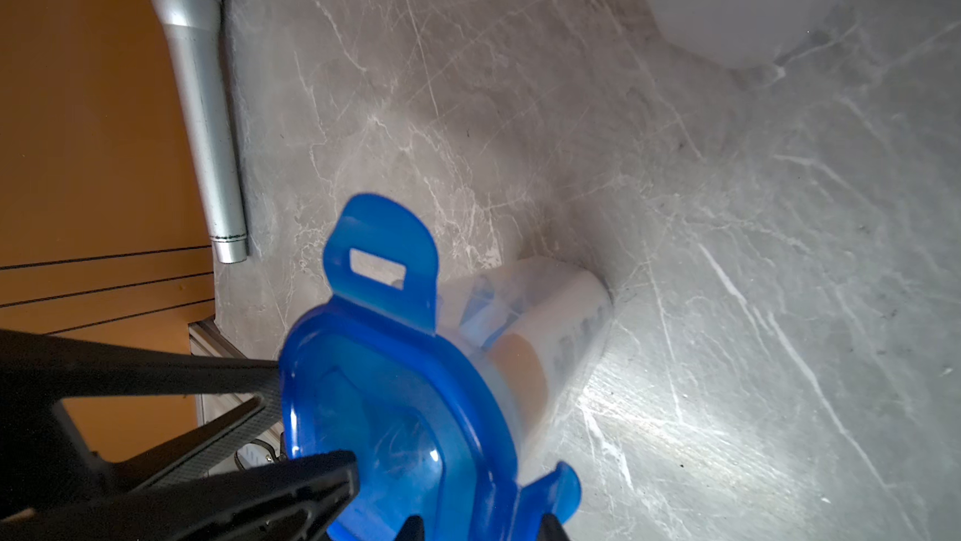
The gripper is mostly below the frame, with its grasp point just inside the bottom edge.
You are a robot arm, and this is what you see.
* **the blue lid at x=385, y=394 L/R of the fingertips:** Left.
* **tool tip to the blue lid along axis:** 11 millimeters.
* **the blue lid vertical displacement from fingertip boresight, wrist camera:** 33 millimeters up.
